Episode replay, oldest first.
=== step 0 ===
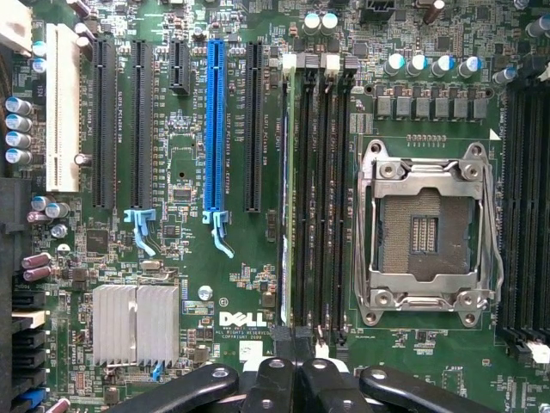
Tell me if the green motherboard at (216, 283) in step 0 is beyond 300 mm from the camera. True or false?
False.
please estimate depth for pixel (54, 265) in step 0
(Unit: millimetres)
190 mm.
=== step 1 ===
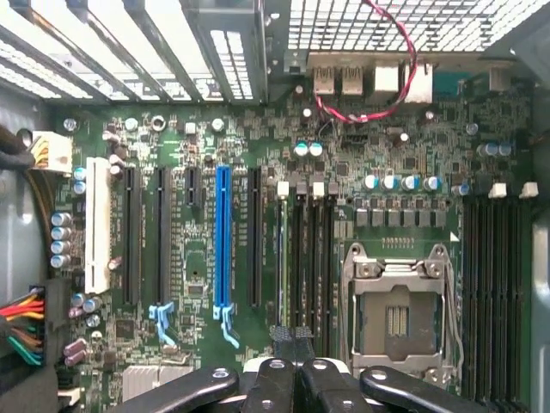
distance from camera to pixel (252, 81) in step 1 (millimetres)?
185 mm.
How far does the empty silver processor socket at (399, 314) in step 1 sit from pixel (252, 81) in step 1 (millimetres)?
174 mm.
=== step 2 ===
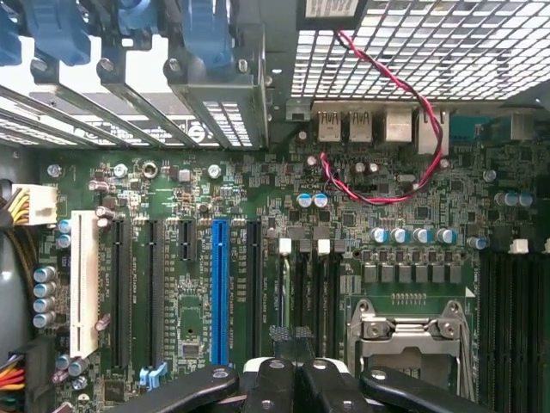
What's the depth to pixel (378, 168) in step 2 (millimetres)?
200 mm.
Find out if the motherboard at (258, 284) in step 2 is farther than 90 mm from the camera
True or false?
True.
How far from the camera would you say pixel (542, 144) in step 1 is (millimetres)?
217 mm.
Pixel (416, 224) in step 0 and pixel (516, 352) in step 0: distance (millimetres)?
85 mm.
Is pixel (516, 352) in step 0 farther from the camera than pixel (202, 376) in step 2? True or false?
True.
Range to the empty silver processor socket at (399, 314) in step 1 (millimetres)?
224 mm.
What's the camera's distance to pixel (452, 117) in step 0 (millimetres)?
184 mm.
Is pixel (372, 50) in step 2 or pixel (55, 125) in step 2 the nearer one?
Pixel (372, 50) in step 2.
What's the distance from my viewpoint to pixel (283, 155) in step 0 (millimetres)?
187 mm.
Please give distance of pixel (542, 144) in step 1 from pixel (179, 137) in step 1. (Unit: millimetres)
239 mm.
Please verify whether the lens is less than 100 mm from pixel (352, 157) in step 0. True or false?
False.
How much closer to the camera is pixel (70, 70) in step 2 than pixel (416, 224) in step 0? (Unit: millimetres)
84 mm.
